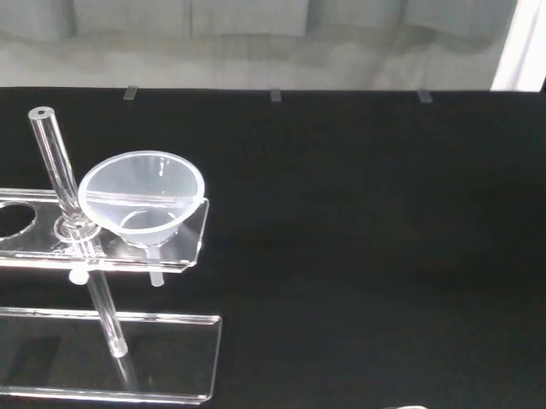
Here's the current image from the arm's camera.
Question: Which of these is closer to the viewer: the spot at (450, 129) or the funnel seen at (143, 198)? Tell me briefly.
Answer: The funnel seen at (143, 198), it seems.

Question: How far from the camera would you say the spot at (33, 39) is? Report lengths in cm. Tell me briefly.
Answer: Somewhere near 121.6 centimeters.

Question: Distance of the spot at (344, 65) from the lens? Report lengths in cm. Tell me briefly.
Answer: It's 125.6 centimeters away.

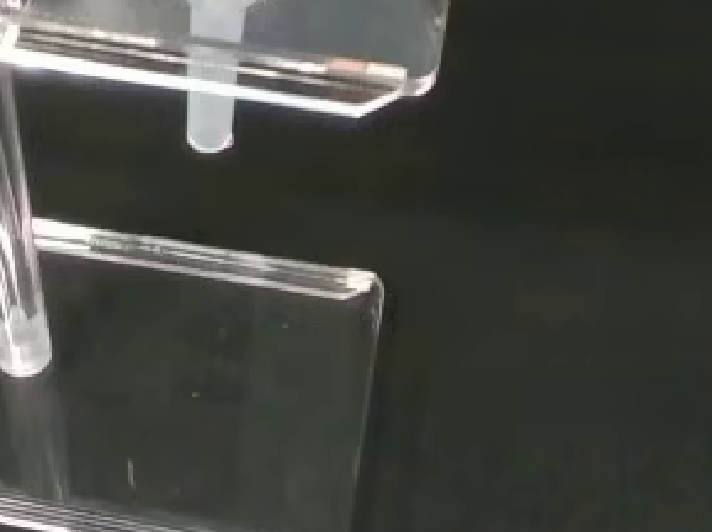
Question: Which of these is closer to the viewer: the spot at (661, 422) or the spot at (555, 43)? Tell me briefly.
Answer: The spot at (661, 422), it seems.

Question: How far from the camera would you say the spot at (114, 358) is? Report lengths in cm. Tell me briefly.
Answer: Somewhere near 43.4 centimeters.

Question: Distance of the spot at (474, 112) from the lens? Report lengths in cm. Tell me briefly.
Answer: It's 50.5 centimeters away.

